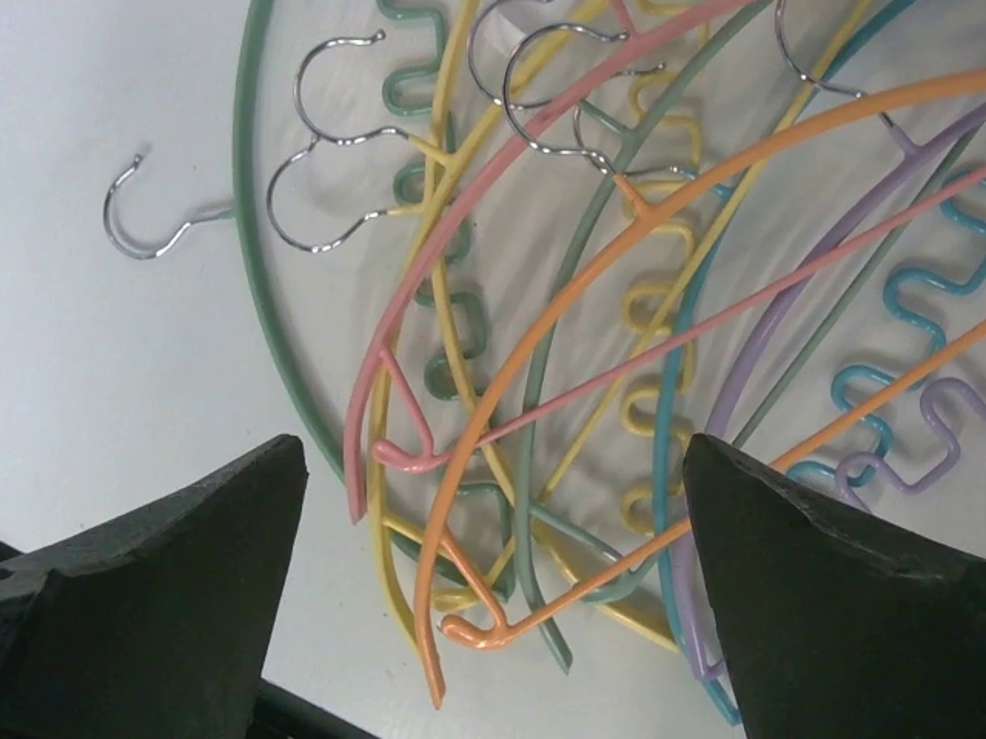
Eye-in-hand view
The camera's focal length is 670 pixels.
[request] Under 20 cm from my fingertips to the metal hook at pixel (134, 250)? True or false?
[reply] false
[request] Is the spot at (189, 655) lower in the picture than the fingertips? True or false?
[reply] true
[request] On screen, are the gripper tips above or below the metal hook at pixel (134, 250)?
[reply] below
